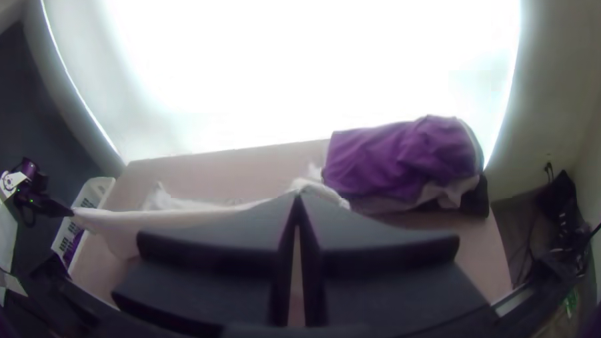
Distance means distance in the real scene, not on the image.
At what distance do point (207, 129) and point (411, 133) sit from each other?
0.689 meters

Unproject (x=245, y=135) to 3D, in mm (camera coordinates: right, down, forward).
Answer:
(-192, -117, 781)

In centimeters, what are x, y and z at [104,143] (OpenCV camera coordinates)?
(-119.3, -10.6, 100.9)

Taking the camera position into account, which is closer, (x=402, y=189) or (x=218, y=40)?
(x=402, y=189)

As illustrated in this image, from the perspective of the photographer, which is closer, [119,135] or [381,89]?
[381,89]

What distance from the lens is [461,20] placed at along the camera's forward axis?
38.9 cm

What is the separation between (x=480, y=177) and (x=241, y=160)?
57.9 centimetres

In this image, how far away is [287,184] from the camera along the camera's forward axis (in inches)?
20.39

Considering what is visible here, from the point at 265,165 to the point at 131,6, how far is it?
2.290 feet

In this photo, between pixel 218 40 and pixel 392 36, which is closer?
pixel 392 36

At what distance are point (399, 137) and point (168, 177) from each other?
2.202ft

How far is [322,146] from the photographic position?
1.873 ft

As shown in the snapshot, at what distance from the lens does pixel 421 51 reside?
1.592 ft

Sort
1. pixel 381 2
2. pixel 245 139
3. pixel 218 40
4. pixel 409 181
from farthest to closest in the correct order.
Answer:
1. pixel 245 139
2. pixel 218 40
3. pixel 381 2
4. pixel 409 181

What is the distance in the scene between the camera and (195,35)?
52.8 cm

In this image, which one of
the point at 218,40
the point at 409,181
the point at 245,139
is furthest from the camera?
the point at 245,139

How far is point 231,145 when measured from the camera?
2.706 ft

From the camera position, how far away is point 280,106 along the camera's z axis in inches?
26.65

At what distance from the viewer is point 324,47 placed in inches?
20.82

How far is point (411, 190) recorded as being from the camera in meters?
0.332

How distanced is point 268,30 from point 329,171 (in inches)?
15.71

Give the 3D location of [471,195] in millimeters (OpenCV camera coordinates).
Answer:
(306, 59, 326)

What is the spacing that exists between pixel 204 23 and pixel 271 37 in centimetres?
20.3
